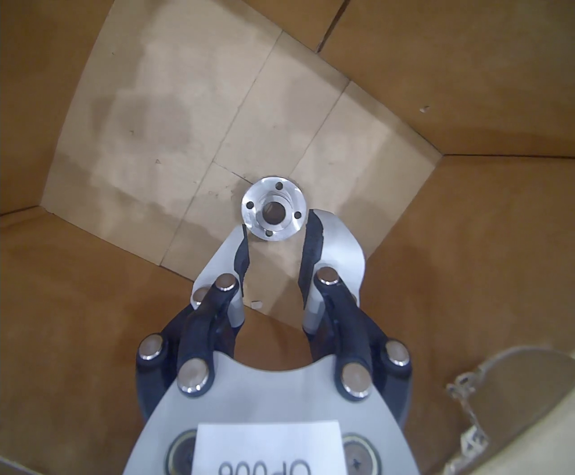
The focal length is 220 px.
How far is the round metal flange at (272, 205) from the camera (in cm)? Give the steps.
True size ≈ 5.4 cm
Edge pixels: (257, 181), (290, 235)
Size in pixels = √((290 - 257)² + (235 - 181)²) = 63 px
Depth = focal length × true size / size in pixels = 220 × 5.4 / 63 = 18.9 cm
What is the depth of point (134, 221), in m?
0.185
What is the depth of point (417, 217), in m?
0.184
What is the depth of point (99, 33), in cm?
14.1
